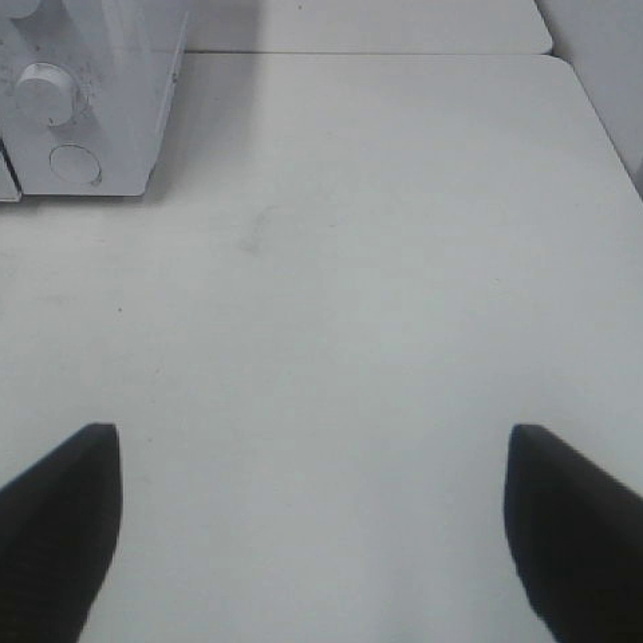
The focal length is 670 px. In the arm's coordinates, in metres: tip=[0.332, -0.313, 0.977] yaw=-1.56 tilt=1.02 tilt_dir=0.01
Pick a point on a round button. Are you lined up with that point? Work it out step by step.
Round button: pixel (46, 87)
Spot straight below the gripper: below the image
Offset right in the image ≈ -0.163 m
Offset up in the image ≈ 0.318 m
Image right, in the arm's axes = (cos(yaw), sin(yaw)) = (cos(-1.56), sin(-1.56)) = (0.011, -1.000)
Image up, in the arm's axes = (-sin(yaw), cos(yaw)) = (1.000, 0.011)
Move = offset right * image right + offset up * image up = -0.163 * (0.011, -1.000) + 0.318 * (1.000, 0.011) = (0.316, 0.166) m
Target = tip + move = (0.332, -0.313) + (0.316, 0.166) = (0.648, -0.147) m
Length of the move = sqrt(0.316^2 + 0.166^2) = 0.357 m
Lined up (within 0.02 m)? 0.357 >= 0.02, so no
